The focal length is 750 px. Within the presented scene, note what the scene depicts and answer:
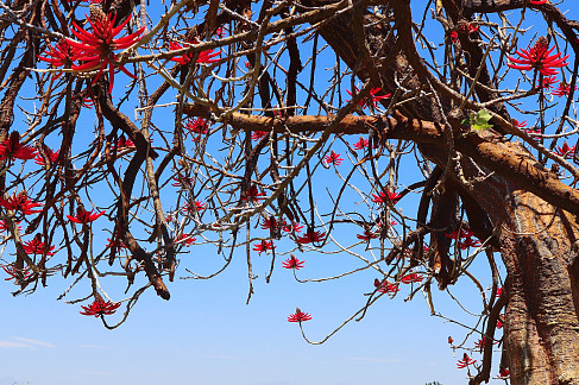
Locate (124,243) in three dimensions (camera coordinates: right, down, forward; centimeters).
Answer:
(-51, 16, 231)

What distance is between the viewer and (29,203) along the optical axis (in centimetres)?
225

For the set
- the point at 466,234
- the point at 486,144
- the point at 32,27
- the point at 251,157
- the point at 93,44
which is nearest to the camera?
the point at 93,44

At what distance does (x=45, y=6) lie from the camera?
2.33m

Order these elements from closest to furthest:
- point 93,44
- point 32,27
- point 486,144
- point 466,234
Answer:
point 93,44, point 32,27, point 486,144, point 466,234

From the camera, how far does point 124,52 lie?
123 centimetres

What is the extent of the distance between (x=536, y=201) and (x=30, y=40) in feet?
5.64

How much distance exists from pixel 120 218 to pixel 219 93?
1.76 feet

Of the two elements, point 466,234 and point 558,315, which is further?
point 466,234

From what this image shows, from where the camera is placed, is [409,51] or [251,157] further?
[251,157]

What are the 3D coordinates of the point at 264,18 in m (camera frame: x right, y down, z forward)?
(-0.05, -0.36, 1.58)

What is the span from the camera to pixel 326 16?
72.1 inches

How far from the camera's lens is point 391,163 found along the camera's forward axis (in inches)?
117

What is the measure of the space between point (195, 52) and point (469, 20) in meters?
1.71

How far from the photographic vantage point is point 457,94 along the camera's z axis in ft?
5.94

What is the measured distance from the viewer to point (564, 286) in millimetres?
2396

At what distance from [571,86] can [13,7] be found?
6.26 feet

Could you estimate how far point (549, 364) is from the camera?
93.5 inches

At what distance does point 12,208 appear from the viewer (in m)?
2.22

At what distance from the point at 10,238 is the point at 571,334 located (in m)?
1.81

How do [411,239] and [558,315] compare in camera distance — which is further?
[411,239]

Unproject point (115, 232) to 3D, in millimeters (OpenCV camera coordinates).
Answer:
(-555, 128, 2373)

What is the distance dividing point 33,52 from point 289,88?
1.17m
